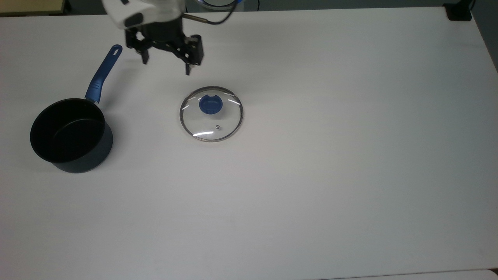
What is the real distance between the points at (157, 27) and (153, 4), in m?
0.056
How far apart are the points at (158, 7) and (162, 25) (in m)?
0.046
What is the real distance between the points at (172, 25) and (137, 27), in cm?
9.4
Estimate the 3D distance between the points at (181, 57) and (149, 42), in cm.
6.6
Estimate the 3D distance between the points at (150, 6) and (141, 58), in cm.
20.7
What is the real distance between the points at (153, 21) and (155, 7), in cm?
4.8
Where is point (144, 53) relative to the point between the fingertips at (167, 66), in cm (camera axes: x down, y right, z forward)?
-2.0, -4.0, -2.8
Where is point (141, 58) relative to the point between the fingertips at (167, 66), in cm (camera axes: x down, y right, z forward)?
-1.3, -5.0, -1.7
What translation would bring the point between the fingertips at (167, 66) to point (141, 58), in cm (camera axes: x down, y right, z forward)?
-1.3, -5.1, -1.4
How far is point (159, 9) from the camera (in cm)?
54.8
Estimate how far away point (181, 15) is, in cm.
61.1
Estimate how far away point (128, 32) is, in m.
0.655
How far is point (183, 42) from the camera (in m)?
0.653
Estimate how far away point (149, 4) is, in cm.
53.5
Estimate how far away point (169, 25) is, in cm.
59.3
